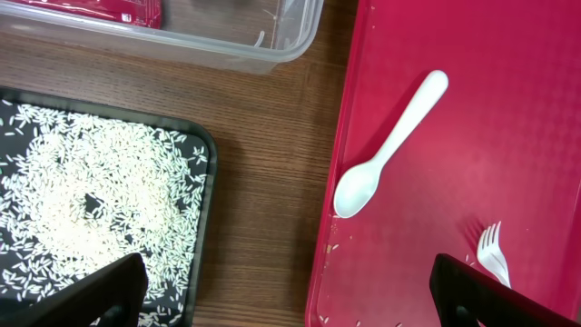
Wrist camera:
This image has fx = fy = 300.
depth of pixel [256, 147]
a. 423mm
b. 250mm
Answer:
b.
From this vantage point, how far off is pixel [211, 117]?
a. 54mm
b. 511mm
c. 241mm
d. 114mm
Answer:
c.
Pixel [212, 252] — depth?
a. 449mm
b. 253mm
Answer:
b.
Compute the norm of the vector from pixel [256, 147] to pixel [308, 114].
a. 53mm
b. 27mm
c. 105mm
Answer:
a.
